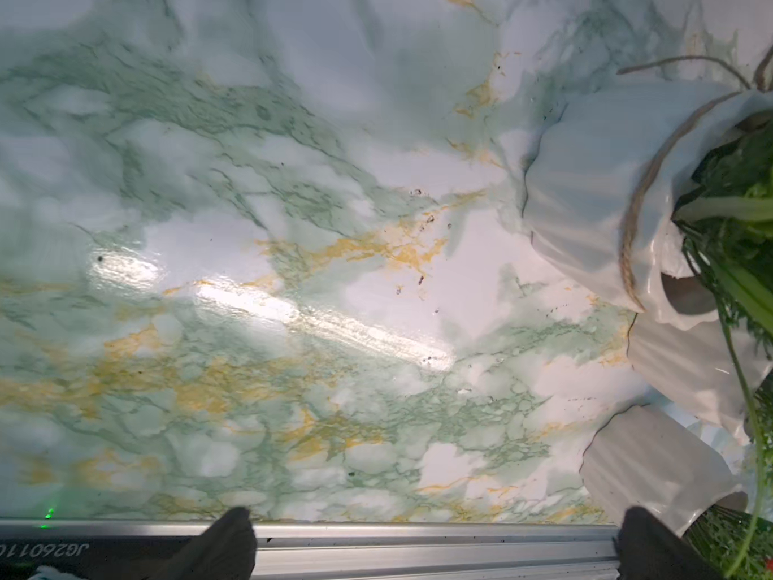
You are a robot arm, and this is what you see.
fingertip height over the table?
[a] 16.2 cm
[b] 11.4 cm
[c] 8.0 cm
[b] 11.4 cm
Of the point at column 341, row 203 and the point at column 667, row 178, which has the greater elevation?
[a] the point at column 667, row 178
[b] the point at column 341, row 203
[a] the point at column 667, row 178
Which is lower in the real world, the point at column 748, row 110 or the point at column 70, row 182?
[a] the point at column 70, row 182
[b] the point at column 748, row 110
[a] the point at column 70, row 182
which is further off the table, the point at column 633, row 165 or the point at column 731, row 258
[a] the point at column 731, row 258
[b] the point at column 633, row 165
[a] the point at column 731, row 258
